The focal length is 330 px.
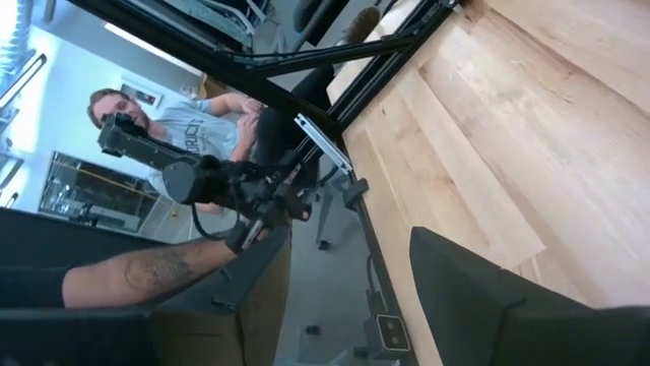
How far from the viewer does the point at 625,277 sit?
10.98 inches

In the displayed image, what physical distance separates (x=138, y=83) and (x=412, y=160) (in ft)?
17.463

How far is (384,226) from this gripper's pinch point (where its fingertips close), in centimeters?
42.8

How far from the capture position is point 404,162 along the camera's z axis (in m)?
0.536

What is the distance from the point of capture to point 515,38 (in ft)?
1.456

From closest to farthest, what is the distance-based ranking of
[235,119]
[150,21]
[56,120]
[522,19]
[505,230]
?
[505,230] → [522,19] → [150,21] → [235,119] → [56,120]

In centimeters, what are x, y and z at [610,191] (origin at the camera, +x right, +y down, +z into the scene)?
(27.2, 0.6, 30.5)

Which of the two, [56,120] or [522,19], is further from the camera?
[56,120]

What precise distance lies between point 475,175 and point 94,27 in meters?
5.569

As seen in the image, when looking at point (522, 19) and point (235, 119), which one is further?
point (235, 119)

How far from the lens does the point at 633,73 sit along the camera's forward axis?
1.060 ft

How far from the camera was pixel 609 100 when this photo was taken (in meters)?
0.331

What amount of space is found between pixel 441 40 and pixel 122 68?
5.309 metres

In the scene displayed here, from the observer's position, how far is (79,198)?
462.5 centimetres

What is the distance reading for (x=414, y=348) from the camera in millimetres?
412

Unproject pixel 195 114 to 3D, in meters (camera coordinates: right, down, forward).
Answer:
(-0.618, -0.348, 1.604)

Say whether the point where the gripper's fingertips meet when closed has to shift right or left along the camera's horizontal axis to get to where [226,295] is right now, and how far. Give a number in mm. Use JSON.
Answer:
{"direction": "left", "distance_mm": 28}

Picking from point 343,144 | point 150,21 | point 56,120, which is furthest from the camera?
point 56,120

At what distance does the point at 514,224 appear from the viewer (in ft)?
1.202

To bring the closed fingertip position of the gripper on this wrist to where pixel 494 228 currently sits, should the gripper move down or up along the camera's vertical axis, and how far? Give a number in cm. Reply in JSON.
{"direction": "down", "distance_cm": 3.1}

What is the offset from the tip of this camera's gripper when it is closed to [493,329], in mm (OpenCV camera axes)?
(23, 10, -45)

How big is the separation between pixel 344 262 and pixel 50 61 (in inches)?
189.96

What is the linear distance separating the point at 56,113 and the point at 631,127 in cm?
563.7

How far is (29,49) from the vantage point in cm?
412.7

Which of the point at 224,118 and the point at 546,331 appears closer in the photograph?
the point at 546,331

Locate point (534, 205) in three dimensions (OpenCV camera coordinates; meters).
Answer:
(0.232, 0.022, 0.355)
